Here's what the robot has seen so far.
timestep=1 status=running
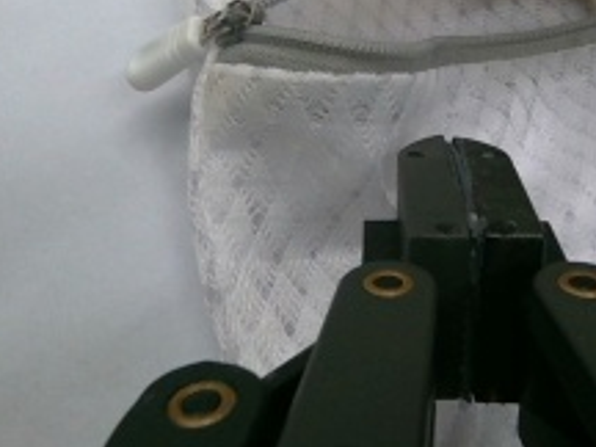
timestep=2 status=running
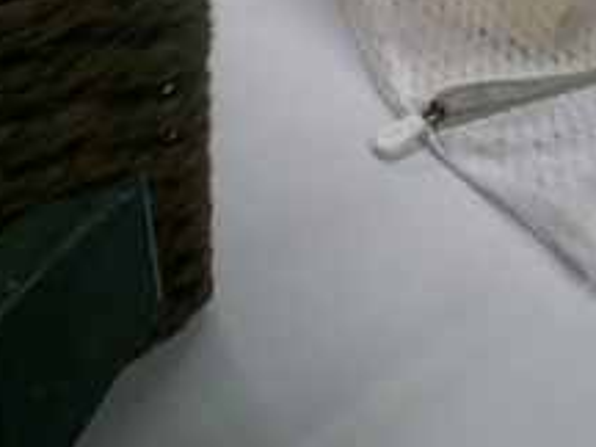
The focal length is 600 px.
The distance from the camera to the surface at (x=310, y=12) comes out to 26.1 cm.
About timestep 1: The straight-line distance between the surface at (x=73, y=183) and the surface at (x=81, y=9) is 4.3 cm.
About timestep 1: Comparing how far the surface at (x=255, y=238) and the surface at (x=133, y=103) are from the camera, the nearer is the surface at (x=255, y=238).
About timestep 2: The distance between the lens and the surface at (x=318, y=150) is 20.7 cm.
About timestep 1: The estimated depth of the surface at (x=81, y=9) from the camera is 13.6 cm.
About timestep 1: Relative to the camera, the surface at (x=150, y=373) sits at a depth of 10.2 cm.
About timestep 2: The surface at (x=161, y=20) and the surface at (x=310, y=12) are 18.2 cm apart.
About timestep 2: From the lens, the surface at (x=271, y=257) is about 17.8 cm away.
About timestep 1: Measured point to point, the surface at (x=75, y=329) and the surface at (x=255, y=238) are 3.4 cm apart.
